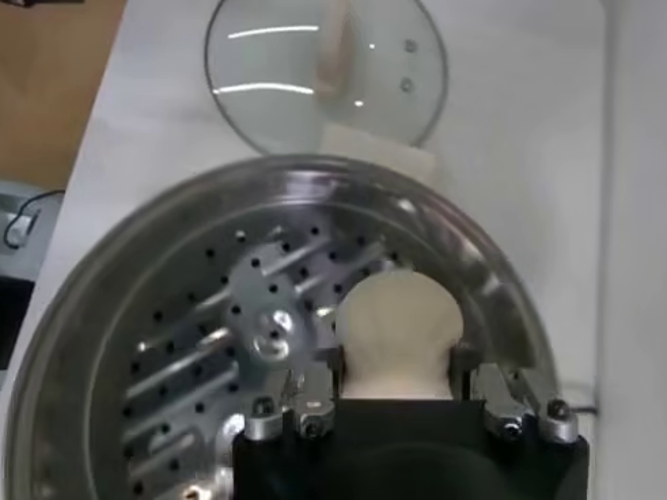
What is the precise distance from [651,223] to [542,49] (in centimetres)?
26.5

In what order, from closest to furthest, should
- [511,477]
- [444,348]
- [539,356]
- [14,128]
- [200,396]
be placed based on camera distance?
[511,477]
[444,348]
[539,356]
[200,396]
[14,128]

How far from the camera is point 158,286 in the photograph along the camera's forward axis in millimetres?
315

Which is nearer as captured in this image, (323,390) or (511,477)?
(511,477)

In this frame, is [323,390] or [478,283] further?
[478,283]

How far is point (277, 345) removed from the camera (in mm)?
327

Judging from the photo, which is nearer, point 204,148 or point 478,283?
point 478,283

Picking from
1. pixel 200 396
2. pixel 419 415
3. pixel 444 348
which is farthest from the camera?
pixel 200 396

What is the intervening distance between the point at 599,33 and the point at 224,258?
1.907 feet

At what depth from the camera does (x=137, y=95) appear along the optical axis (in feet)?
1.664

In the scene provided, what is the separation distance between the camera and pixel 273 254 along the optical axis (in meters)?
0.331

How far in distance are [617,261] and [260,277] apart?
0.415 metres

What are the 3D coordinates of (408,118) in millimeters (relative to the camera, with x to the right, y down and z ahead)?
(89, -154, 518)

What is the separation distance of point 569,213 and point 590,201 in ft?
0.109

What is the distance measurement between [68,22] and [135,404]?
50.96 inches

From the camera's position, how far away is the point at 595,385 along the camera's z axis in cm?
46.4

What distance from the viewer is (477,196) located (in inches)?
19.88

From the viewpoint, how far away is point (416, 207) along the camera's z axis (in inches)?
11.39

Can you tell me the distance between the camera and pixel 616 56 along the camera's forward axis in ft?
1.830

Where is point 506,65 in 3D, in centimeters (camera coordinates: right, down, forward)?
(21.9, -23.3, 54.4)

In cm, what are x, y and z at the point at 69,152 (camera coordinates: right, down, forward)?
(-65.5, -24.2, 117.2)

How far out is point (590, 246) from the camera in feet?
1.646

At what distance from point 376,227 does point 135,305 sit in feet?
0.559
